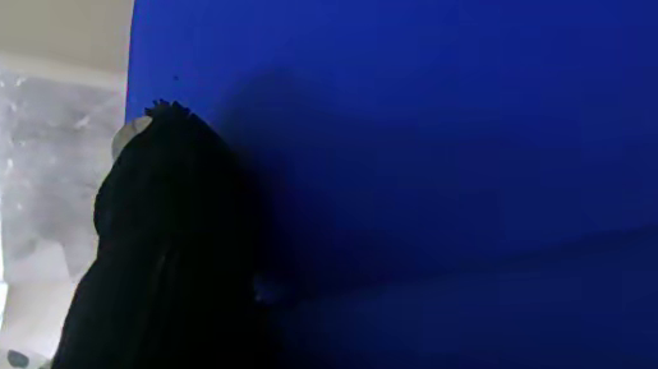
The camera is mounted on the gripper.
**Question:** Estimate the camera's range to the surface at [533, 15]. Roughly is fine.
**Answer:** 8cm.

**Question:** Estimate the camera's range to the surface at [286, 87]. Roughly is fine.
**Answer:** 11cm.

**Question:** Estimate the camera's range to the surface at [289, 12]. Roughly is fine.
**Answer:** 11cm.

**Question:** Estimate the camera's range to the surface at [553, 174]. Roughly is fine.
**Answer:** 7cm.

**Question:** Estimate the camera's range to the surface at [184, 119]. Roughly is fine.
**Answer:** 10cm.

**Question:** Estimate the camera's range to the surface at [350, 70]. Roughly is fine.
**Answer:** 10cm.

